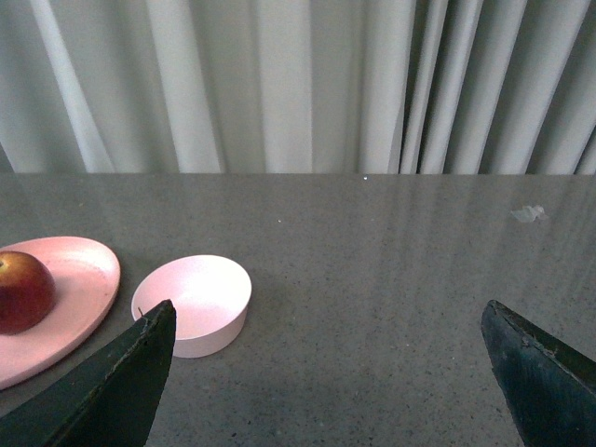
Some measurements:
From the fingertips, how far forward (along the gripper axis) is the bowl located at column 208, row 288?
0.265 metres from the fingertips.

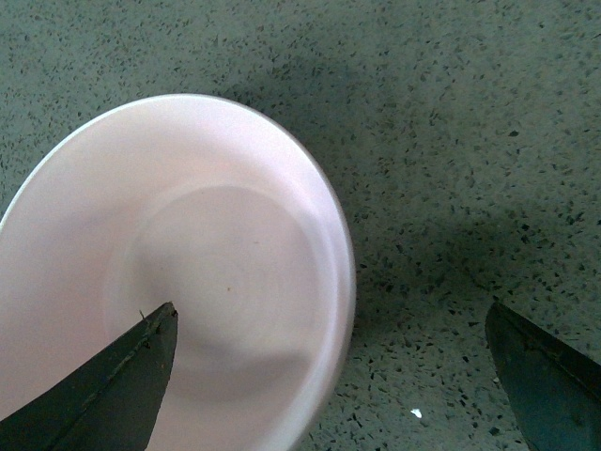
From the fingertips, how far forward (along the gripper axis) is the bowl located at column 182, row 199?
0.065 metres from the fingertips.

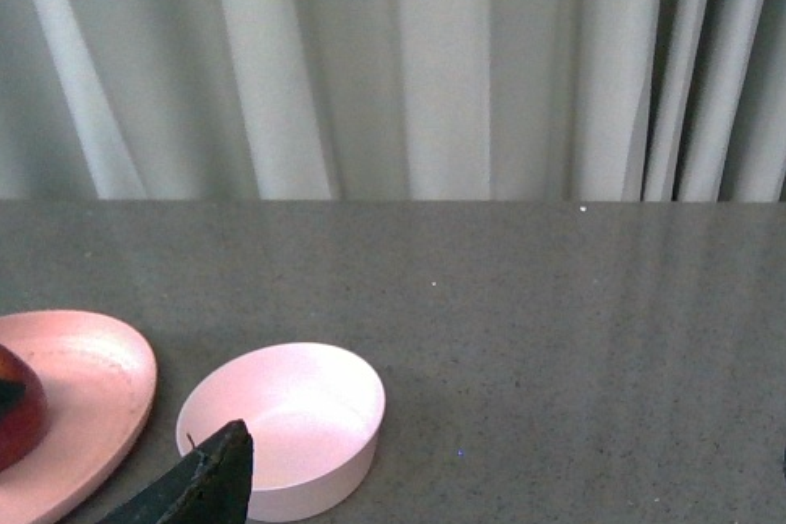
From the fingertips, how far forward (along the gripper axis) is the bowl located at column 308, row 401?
0.265 metres from the fingertips.

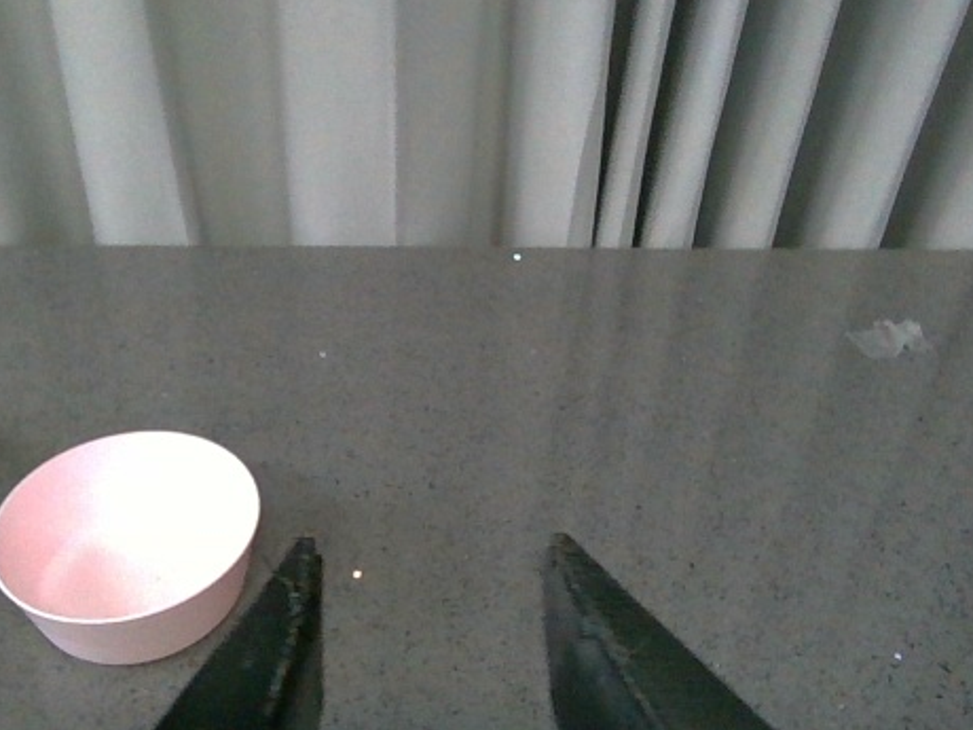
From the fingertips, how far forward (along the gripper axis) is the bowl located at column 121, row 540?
0.245 metres from the fingertips.

